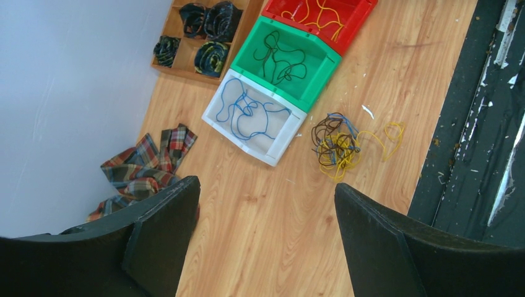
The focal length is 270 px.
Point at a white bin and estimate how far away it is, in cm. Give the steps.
Location: (236, 117)
Opposite edges: (214, 95), (291, 140)
Apparent span = sqrt((291 - 214)**2 + (140 - 95)**2) = 89 px
Actual span ~ 18.5 cm
Distance = focal length * actual span / apparent span = 270 * 18.5 / 89 = 56.1 cm
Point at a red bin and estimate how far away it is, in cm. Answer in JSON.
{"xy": [311, 15], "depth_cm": 56.3}
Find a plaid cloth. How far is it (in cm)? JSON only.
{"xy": [139, 170], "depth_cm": 70.0}
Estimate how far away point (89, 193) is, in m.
0.693
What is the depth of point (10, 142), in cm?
53.3
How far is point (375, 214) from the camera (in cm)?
9.6
